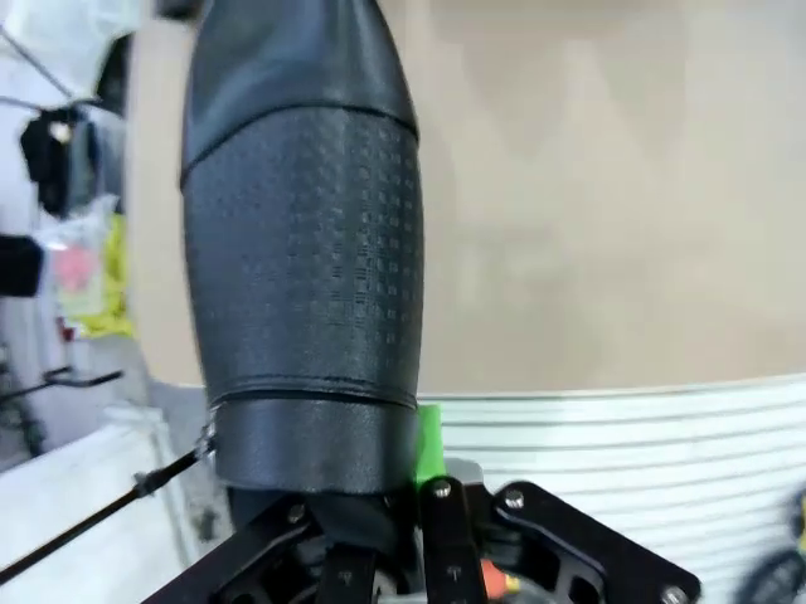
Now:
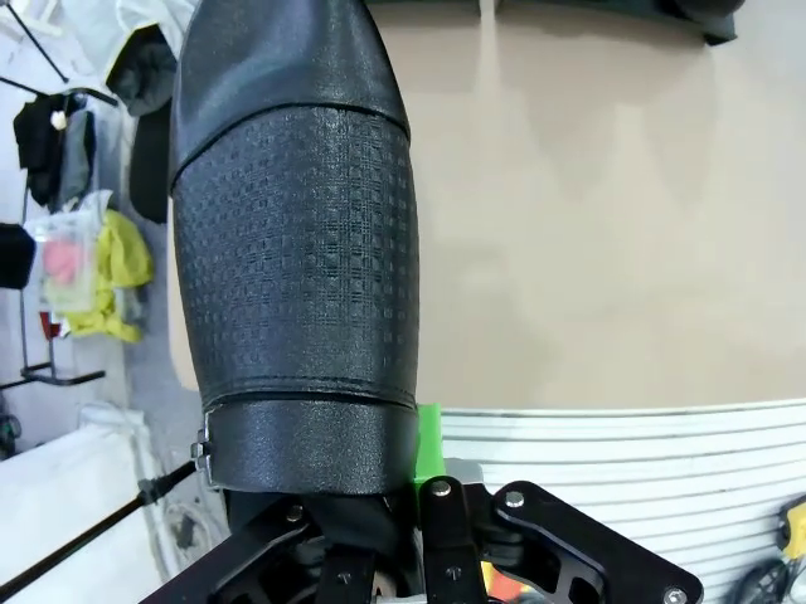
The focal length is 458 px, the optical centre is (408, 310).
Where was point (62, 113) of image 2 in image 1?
[66, 126]
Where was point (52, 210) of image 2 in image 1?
[61, 219]
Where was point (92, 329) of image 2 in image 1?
[106, 330]
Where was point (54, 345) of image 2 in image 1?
[72, 348]
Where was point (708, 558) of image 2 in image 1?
[720, 549]
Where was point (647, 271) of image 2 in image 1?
[618, 236]
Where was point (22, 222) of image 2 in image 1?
[31, 232]
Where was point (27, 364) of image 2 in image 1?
[47, 368]
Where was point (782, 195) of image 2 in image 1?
[775, 145]
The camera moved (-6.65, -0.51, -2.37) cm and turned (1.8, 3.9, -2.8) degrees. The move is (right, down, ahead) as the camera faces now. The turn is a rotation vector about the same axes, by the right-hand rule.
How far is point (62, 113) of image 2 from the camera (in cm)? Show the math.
In image 1: (66, 126)
Lens distortion: too large to triangulate
Depth by eye ≈ 118.3 cm
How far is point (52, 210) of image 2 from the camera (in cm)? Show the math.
In image 1: (61, 219)
Lens distortion: too large to triangulate
Depth by eye ≈ 125.6 cm
